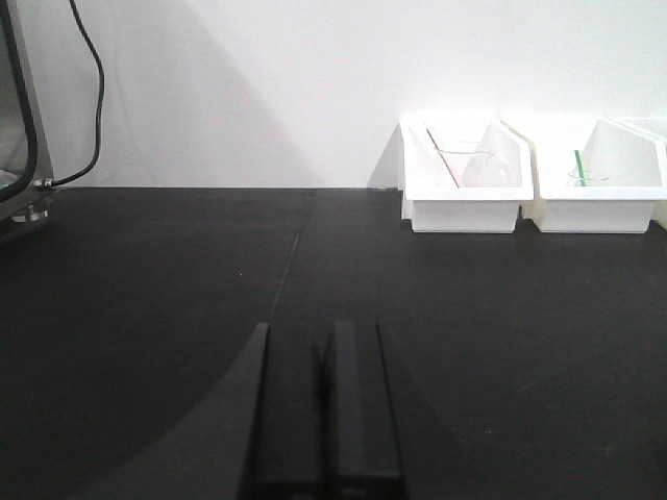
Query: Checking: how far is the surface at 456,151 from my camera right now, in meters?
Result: Close to 0.841 m.
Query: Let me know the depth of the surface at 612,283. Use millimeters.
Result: I'd say 539 mm.
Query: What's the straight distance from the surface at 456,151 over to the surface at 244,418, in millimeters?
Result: 810 mm or so.
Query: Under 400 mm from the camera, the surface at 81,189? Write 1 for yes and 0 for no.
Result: 0
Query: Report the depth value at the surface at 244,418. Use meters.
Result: Close to 0.080 m.
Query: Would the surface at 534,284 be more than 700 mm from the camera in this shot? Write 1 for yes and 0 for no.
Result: 0
